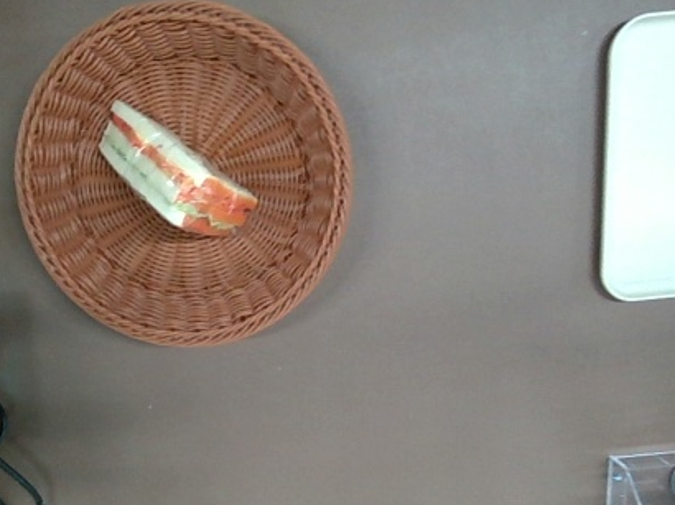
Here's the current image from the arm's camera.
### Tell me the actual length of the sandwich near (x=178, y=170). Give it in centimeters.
approximately 14.1 cm

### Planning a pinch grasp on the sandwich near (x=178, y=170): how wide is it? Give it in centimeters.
approximately 5.3 cm

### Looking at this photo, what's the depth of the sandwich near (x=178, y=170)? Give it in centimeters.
approximately 49.0 cm

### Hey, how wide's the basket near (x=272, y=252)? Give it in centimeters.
approximately 28.8 cm

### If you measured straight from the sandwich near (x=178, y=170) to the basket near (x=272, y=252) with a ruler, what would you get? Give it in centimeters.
approximately 14.4 cm

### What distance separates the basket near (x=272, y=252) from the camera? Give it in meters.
approximately 0.607 m

